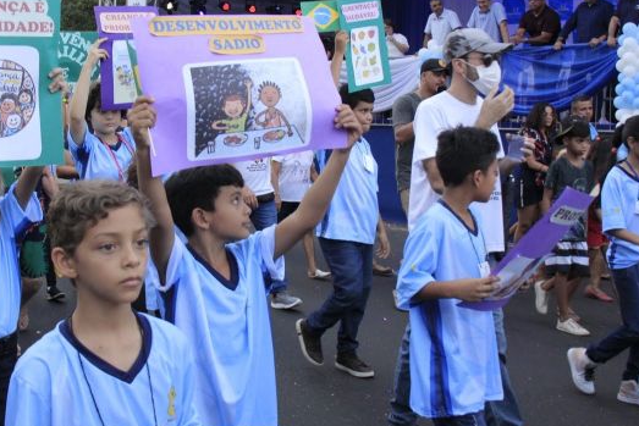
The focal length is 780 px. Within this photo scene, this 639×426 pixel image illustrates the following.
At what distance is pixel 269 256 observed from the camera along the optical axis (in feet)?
9.12

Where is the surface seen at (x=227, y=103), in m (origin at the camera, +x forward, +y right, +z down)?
(2.50, -0.30, -0.36)

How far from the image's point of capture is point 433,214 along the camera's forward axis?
10.6 feet

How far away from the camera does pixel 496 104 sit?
12.5 ft

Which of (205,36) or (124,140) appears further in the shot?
(124,140)

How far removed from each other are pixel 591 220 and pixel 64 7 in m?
25.5

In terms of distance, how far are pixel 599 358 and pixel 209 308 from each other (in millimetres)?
3294

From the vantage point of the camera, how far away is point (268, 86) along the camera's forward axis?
8.49 ft

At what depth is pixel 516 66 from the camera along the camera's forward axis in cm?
1069

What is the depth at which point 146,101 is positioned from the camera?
234cm

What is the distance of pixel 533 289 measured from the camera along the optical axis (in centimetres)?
844

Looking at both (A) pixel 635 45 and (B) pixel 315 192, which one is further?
(A) pixel 635 45

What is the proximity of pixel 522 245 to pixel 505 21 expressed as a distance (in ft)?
40.0

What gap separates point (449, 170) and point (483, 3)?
1156 cm

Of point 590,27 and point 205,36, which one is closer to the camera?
point 205,36

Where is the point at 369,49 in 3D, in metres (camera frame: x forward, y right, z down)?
(5.20, 0.33, -1.09)

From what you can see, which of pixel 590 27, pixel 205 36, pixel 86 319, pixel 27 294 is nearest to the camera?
pixel 86 319

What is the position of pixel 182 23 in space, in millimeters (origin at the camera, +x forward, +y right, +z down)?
(2462, -441, -611)

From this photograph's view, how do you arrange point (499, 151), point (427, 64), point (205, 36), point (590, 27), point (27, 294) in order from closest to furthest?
1. point (205, 36)
2. point (499, 151)
3. point (27, 294)
4. point (427, 64)
5. point (590, 27)

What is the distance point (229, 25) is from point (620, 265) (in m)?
3.20

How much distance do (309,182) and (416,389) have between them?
4701mm

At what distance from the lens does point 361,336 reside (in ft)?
20.7

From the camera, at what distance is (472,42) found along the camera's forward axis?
14.0ft
